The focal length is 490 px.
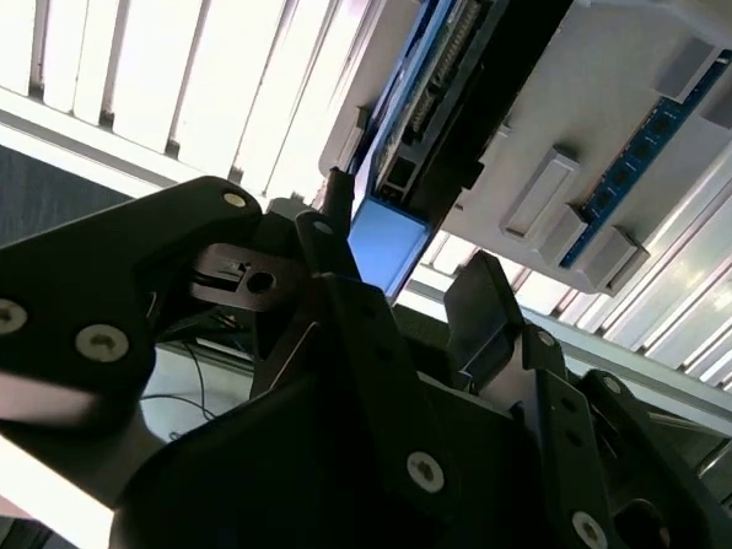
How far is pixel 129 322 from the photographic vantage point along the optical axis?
69mm

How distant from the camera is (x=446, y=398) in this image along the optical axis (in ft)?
0.29

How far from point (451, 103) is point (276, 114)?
0.17 m

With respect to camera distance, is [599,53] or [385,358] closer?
[385,358]

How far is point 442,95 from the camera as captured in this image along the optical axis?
0.401 feet

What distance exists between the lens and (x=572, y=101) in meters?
0.26

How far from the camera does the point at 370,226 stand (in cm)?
14.1

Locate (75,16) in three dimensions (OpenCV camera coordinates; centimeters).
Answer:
(-15.1, -13.4, 25.1)

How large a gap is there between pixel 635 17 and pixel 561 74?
0.139 feet

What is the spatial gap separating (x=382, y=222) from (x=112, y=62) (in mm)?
213

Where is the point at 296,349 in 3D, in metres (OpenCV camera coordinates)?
(-0.014, 0.015, 0.098)

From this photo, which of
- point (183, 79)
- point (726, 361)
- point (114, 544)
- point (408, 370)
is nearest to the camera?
point (114, 544)

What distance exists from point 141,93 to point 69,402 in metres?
0.26

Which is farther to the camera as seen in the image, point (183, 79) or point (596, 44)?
point (183, 79)

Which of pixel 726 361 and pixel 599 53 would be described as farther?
pixel 726 361

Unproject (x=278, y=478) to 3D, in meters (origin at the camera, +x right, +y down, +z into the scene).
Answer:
(-0.011, 0.026, 0.063)

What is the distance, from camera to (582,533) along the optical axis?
6.8cm

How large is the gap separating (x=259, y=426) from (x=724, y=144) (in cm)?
30.8

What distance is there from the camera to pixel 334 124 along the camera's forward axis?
10.59 inches

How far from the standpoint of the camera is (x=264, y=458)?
0.06 m

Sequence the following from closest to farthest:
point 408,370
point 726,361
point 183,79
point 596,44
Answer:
point 408,370 → point 596,44 → point 183,79 → point 726,361

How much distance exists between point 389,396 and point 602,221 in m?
0.24

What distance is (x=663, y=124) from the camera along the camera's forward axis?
0.828ft
